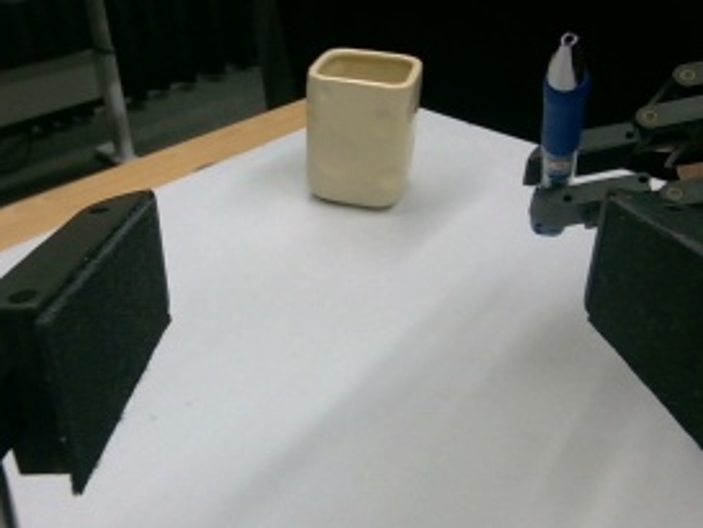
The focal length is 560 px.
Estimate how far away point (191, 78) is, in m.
2.464
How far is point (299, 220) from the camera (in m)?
0.450
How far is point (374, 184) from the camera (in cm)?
44.3
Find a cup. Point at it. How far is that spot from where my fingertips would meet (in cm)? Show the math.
Where the fingertips would meet: at (387, 257), depth ≈ 11.2 cm
Cup: at (354, 179), depth ≈ 44.4 cm
Forward = object depth - fingertip depth = 44.4 - 11.2 = 33.2 cm
Right of the fingertips ≈ 0.3 cm
Down from the fingertips ≈ -5.7 cm
Straight-line distance = sqrt(forward^2 + right^2 + down^2) = sqrt(33.2^2 + 0.3^2 + (-5.7)^2) = 33.7 cm
